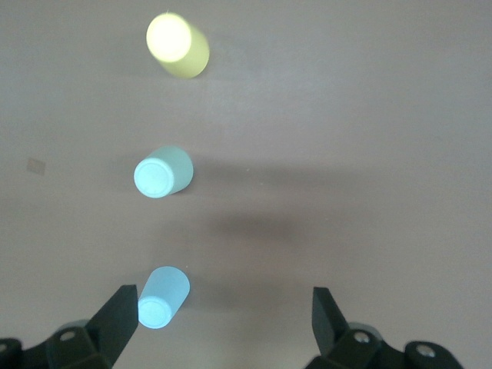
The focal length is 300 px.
Prompt: For a straight-on approach to the light blue cup at 164,173, what lateral and vertical repositioning does the gripper need first?
Response: left by 3.9 inches and up by 1.9 inches

Prompt: please estimate depth for the light blue cup at 164,173
Response: about 15.7 inches

